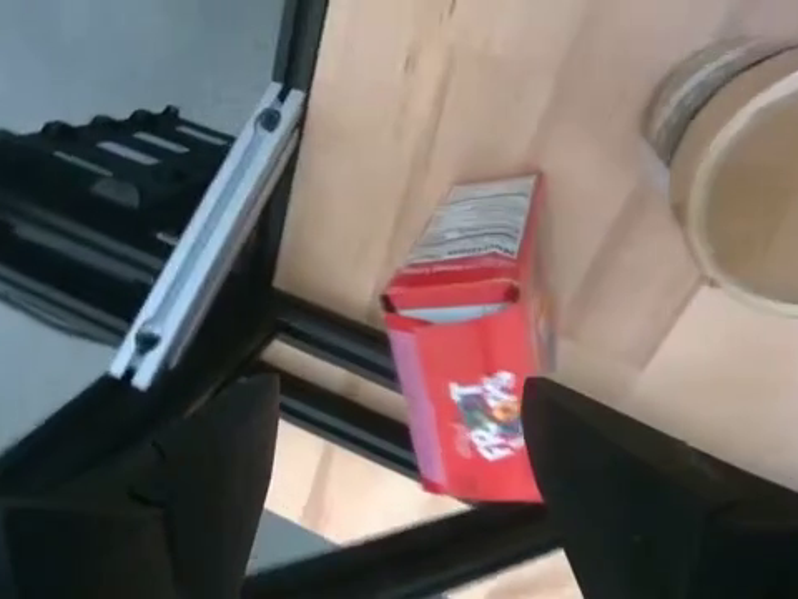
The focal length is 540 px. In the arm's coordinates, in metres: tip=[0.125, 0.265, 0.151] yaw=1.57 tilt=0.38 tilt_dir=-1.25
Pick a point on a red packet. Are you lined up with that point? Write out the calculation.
Red packet: pixel (466, 306)
Where the gripper would land: (446, 321)
Gap right in the image ≈ 0.004 m
Gap up in the image ≈ 0.004 m
Image right, in the arm's axes = (cos(yaw), sin(yaw)) = (cos(1.57), sin(1.57)) = (0.001, 1.000)
Image up, in the arm's axes = (-sin(yaw), cos(yaw)) = (-1.000, 0.001)
Move = gap right * image right + gap up * image up = 0.004 * (0.001, 1.000) + 0.004 * (-1.000, 0.001) = (-0.004, 0.004) m
Target = tip + move = (0.125, 0.265) + (-0.004, 0.004) = (0.121, 0.269) m
Length of the move = sqrt((-0.004)^2 + 0.004^2) = 0.006 m
Lined up (within 0.02 m)? 0.006 < 0.02, so yes
